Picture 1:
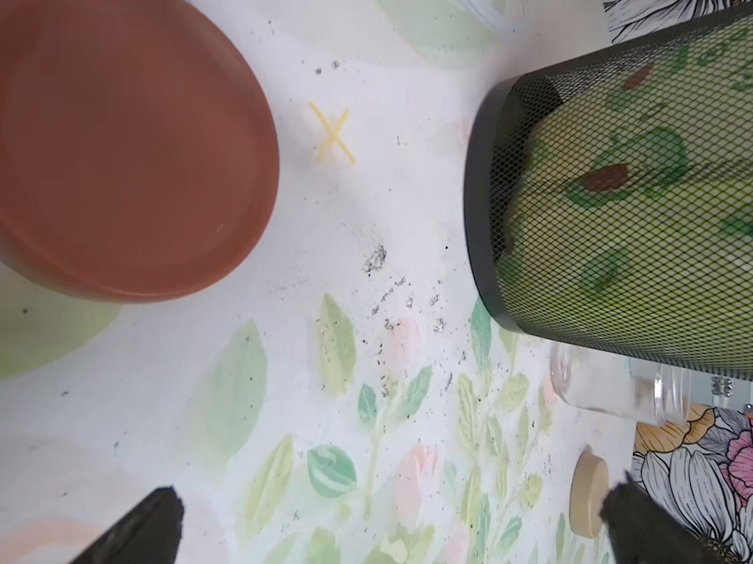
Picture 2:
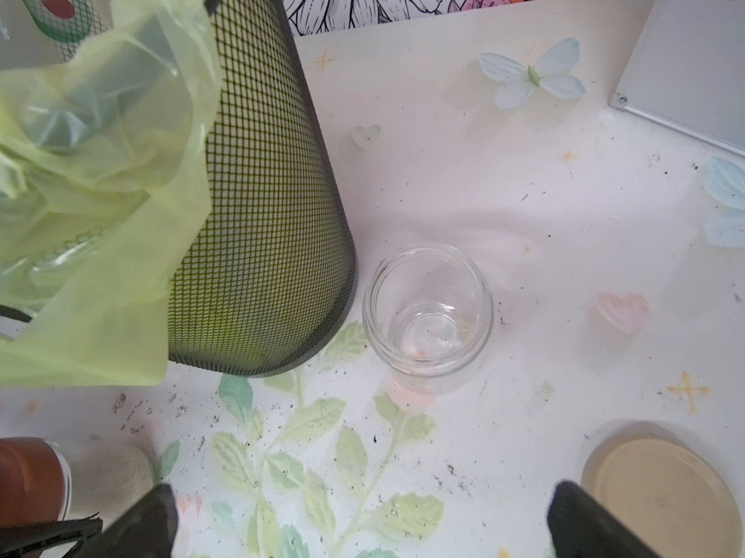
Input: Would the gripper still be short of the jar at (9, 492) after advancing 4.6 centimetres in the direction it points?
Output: yes
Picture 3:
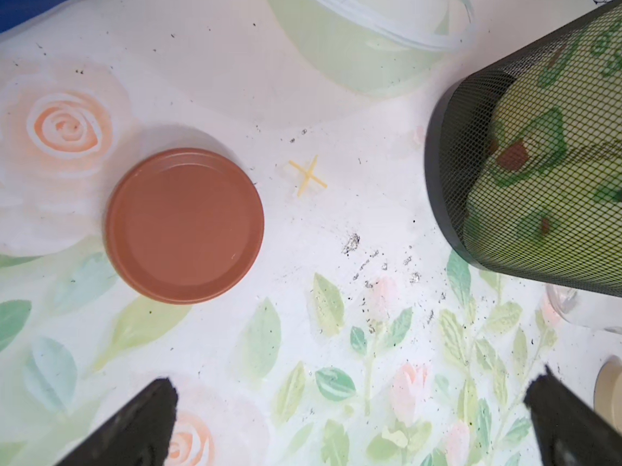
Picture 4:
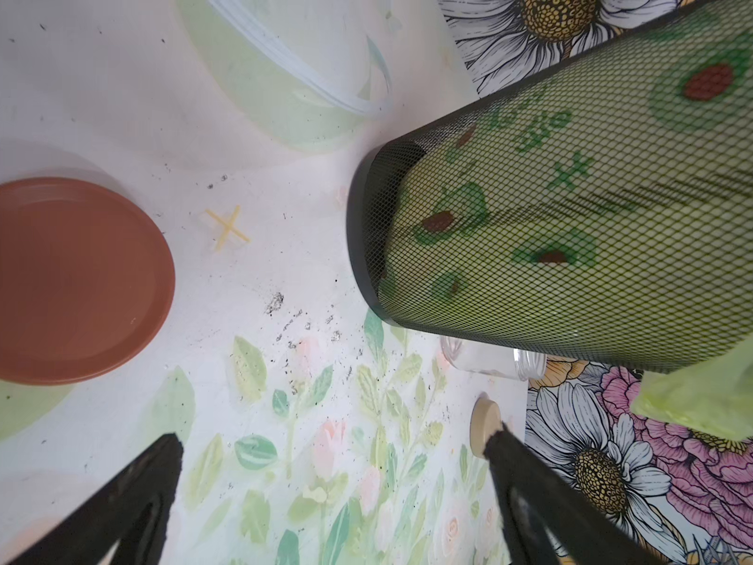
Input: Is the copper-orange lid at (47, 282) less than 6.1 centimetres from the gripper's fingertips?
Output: no
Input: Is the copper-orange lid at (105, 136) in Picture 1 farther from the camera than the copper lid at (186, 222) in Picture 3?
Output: no
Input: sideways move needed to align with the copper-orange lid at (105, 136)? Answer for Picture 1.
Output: left: 7.2 centimetres
